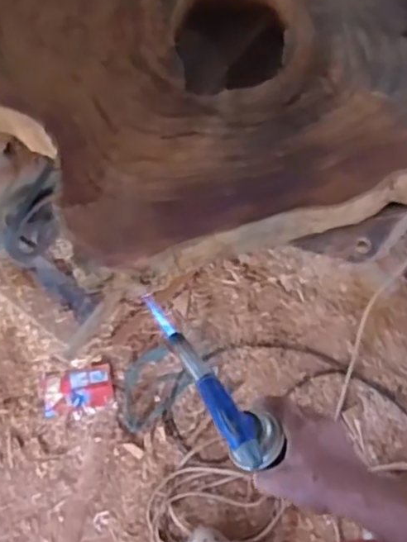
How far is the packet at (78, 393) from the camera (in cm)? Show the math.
Edge pixels: (42, 398), (114, 383)
Physical size ~ 17.8 cm
Apparent size = sqrt((114 - 42)**2 + (398 - 383)**2) = 74 px
Focal length ~ 600 px
Distance from the camera = focal length * physical size / apparent size = 600 * 17.8 / 74 = 144.3 cm
